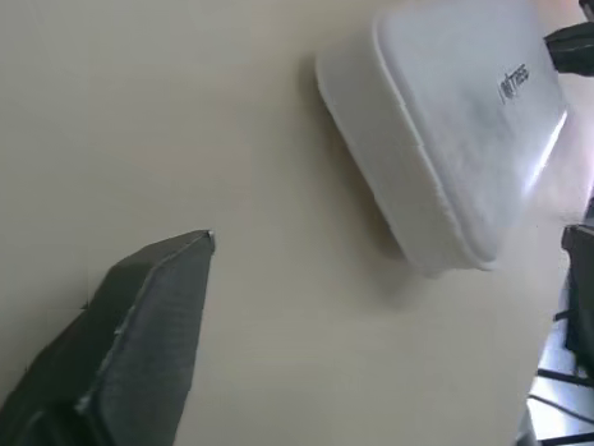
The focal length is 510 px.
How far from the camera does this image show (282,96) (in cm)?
14.3

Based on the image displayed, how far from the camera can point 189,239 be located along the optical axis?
3.61 inches

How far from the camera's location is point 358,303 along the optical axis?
150 millimetres

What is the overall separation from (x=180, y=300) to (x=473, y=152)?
105mm

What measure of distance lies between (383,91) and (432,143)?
0.064 ft

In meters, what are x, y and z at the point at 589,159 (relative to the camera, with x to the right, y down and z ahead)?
(0.224, -0.049, 0.368)

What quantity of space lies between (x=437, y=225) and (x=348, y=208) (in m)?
0.028

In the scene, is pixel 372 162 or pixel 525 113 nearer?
pixel 372 162

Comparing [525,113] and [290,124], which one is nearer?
[290,124]

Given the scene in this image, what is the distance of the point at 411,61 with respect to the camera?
13.9 cm

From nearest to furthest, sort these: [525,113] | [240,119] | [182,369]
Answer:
[182,369]
[240,119]
[525,113]

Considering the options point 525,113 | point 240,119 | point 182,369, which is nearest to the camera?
point 182,369

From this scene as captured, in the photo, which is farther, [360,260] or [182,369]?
[360,260]

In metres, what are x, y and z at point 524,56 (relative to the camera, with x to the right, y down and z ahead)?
(0.104, -0.076, 0.221)

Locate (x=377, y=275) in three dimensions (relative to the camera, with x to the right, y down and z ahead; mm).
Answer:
(26, 17, 159)

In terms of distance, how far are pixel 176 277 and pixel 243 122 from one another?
0.204 feet

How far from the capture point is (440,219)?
0.139 metres

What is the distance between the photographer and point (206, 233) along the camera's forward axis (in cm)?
9.7

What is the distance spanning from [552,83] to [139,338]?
0.813 feet

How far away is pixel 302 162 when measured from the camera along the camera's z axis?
14.4 centimetres

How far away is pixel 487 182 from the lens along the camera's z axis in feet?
0.498

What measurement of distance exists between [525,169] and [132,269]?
0.154 metres

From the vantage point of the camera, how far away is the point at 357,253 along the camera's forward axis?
6.05 inches
